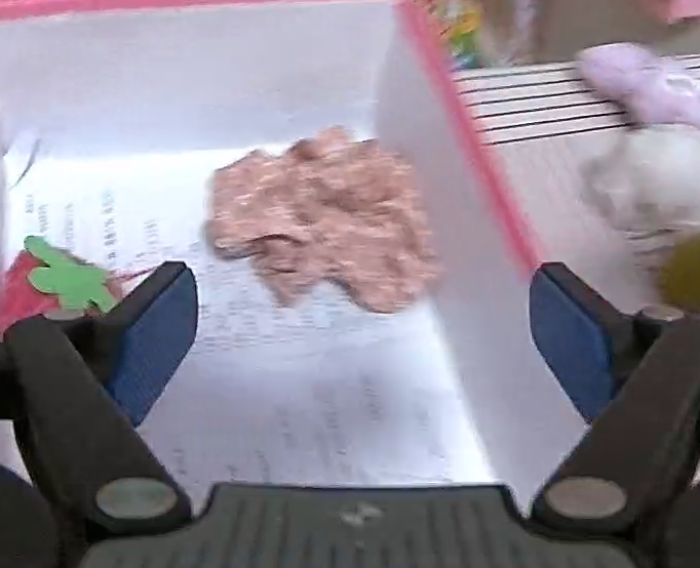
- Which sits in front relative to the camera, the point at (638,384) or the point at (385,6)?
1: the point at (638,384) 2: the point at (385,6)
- 1
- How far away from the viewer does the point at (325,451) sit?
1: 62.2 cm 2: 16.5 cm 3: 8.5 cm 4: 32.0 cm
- 4
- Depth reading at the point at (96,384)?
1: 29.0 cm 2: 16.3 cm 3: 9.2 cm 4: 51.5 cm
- 3
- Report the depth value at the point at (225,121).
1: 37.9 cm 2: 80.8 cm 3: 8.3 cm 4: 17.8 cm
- 1
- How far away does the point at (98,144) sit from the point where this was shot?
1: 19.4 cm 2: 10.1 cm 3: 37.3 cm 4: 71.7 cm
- 3
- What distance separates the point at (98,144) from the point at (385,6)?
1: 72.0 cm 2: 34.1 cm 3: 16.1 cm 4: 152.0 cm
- 3
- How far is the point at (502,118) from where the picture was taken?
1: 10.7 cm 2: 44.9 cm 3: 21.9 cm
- 2
